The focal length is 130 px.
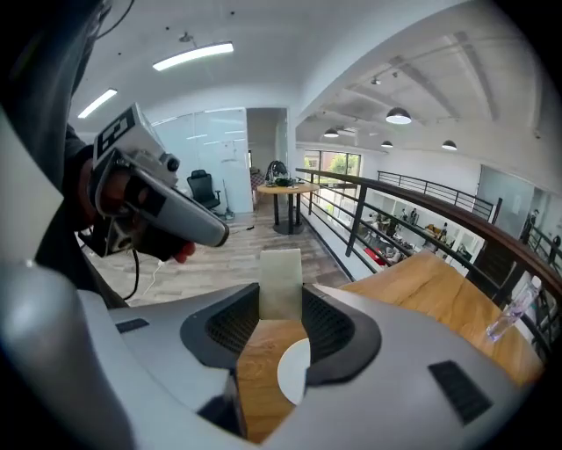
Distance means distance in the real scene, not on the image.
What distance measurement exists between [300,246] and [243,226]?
47.46 inches

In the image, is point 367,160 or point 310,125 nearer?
point 310,125

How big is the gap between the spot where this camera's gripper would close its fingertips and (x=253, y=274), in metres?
1.429

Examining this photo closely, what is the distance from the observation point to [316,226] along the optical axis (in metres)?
2.196

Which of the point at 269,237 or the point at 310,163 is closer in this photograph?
the point at 269,237

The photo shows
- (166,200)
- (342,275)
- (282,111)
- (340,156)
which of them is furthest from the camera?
(340,156)

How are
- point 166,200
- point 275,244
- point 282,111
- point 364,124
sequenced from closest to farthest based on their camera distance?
point 166,200 < point 275,244 < point 282,111 < point 364,124

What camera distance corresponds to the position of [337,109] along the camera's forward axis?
3824 millimetres

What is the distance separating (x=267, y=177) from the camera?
2.262m

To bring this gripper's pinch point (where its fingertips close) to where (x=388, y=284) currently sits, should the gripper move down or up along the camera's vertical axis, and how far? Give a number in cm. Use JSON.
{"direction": "down", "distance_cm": 15.6}

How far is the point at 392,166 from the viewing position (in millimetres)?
5608

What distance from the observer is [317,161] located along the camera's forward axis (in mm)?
6028

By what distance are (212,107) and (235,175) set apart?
157.8 centimetres

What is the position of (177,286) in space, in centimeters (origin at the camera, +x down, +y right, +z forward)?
(71.9, -114.9, 117.9)

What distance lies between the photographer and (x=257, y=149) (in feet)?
14.827

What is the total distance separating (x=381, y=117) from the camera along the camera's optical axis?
3.653 m

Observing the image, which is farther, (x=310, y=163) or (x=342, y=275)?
(x=310, y=163)

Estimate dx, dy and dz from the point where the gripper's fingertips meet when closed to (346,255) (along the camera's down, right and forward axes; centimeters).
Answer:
(34.1, 78.3, 136.8)

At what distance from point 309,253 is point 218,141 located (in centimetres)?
283.4

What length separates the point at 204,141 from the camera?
236.1 cm

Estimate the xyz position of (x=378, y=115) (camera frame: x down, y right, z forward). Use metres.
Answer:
(-4.074, 3.690, 3.596)

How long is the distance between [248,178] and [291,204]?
147.7 centimetres

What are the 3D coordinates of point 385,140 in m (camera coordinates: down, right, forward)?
(-3.966, 5.008, 4.869)

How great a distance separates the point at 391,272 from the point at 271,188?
173.4 cm

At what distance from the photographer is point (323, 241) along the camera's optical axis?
1.857 metres

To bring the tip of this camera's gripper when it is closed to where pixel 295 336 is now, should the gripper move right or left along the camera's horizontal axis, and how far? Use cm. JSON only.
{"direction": "right", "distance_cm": 4.0}

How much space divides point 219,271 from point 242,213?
6.147ft
